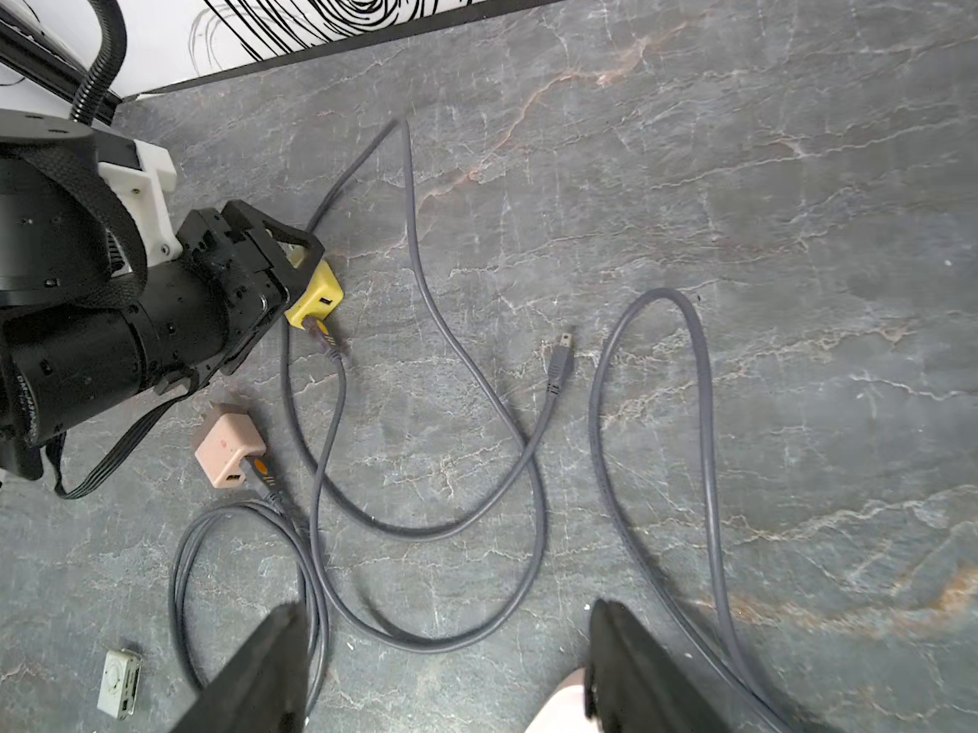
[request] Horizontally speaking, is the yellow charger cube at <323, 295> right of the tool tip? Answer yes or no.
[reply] No
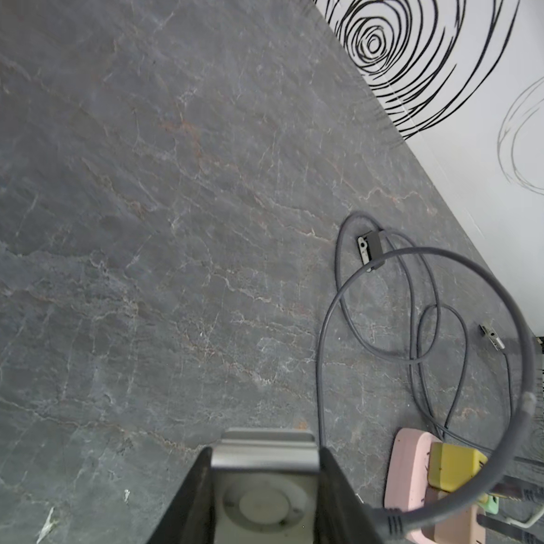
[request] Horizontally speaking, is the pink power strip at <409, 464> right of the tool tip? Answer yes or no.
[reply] Yes
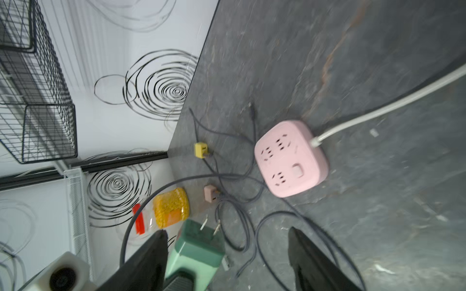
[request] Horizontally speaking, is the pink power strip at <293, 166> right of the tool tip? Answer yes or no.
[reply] Yes
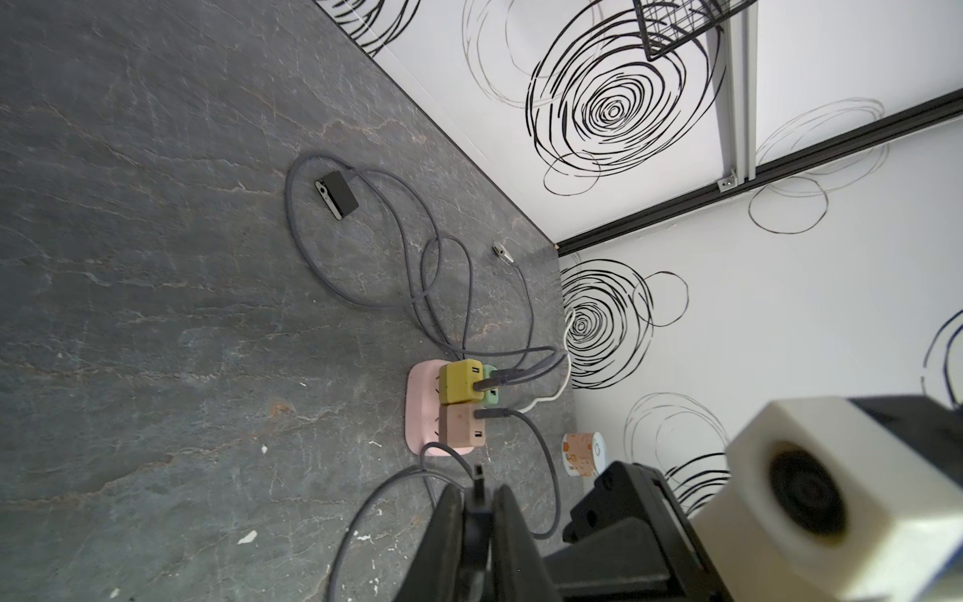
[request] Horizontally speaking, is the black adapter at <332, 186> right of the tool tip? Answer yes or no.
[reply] No
